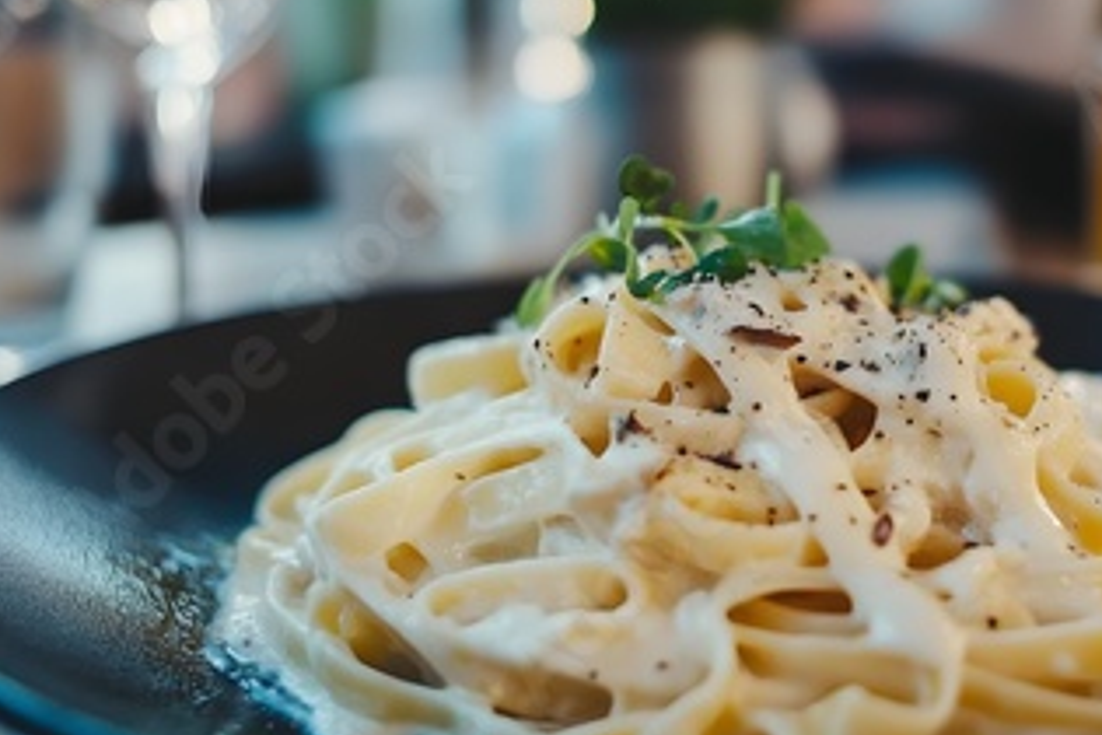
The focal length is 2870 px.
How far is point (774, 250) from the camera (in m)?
0.45
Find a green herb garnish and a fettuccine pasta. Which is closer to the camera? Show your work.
Green herb garnish: at (715, 246), depth ≈ 47.5 cm
Fettuccine pasta: at (764, 565), depth ≈ 40.7 cm
Depths: 40.7 < 47.5
Closer to the camera: fettuccine pasta
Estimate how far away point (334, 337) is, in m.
0.53
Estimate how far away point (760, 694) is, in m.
0.39
